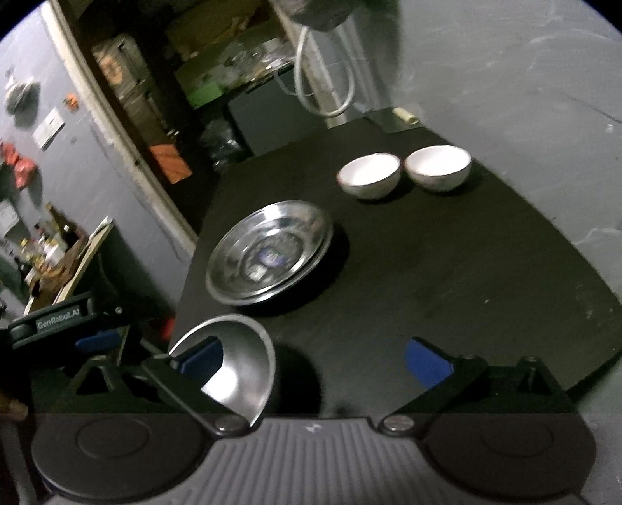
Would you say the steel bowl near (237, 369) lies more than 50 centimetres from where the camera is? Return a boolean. false
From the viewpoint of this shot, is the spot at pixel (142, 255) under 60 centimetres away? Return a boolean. false
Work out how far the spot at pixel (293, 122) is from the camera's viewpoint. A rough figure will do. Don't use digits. one hundred twenty centimetres
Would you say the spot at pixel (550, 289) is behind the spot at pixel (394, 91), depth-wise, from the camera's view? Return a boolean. false
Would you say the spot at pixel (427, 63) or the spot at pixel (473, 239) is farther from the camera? the spot at pixel (427, 63)
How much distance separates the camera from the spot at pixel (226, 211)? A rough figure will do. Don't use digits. fifty-three centimetres
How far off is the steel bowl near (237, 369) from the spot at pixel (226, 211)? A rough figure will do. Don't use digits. thirty-six centimetres
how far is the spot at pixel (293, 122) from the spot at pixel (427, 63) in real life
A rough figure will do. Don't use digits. ninety-six centimetres
